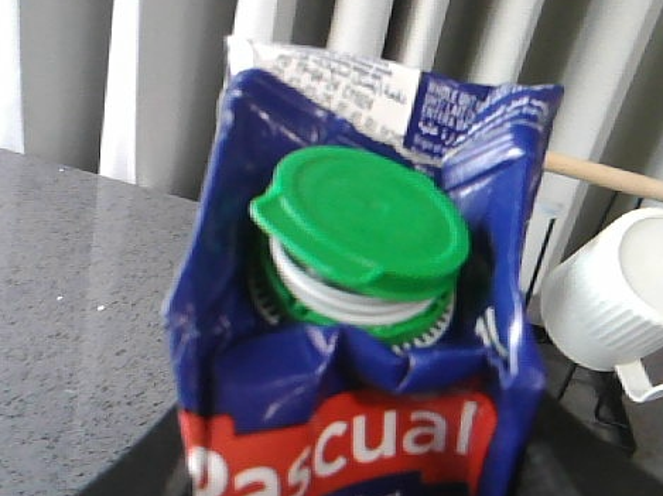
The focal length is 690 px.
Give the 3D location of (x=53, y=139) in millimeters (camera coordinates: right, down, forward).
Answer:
(-265, -105, 682)

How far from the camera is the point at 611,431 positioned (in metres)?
0.477

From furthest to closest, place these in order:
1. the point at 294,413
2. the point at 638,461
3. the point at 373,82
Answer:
the point at 638,461, the point at 373,82, the point at 294,413

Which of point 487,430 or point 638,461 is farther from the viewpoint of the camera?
point 638,461

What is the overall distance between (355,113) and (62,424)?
35.5 cm

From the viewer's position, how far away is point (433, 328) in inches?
3.45

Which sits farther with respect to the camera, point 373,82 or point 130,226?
point 130,226

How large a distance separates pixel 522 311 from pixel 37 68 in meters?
0.648

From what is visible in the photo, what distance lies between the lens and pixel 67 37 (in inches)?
25.17

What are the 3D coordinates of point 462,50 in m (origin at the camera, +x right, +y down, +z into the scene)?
(0.112, -0.169, 0.583)

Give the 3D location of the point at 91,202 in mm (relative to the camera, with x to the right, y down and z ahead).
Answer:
(-211, -40, 626)

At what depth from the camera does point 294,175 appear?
87mm

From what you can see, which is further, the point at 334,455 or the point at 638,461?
the point at 638,461

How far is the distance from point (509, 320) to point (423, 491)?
2.6 cm

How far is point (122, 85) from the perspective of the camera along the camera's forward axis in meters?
0.624

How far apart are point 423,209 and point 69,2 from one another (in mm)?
624

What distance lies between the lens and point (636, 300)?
0.381 metres

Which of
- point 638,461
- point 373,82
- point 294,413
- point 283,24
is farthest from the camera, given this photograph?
point 283,24

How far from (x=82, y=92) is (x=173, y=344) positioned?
65.5 cm

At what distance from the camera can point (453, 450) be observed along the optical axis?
9.0 centimetres

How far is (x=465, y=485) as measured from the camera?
0.093m

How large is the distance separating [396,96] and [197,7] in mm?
549

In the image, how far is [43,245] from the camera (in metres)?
0.554
